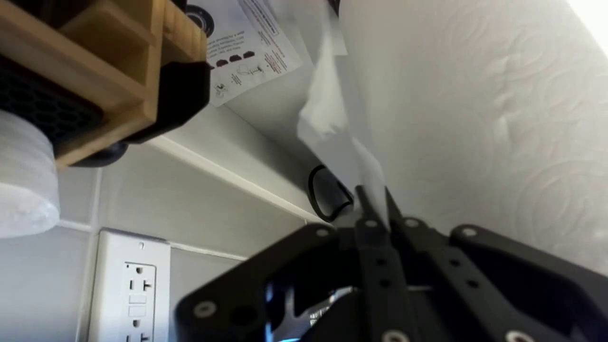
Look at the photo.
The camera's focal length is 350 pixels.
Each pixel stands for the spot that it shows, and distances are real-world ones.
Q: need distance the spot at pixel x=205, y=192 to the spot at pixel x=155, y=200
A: 7.9 centimetres
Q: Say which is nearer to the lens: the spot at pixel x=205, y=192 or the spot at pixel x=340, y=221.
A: the spot at pixel x=205, y=192
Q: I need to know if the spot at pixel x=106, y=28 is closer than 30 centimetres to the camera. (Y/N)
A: Y
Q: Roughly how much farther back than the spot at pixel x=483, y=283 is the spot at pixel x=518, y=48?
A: 8.2 centimetres
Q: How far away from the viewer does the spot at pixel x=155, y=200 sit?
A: 33.7 centimetres
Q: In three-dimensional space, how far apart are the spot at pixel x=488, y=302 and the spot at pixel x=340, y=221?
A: 68.2 centimetres
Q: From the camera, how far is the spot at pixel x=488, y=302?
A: 7.9 centimetres
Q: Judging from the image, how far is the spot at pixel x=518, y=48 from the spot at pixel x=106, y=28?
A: 20.2 centimetres
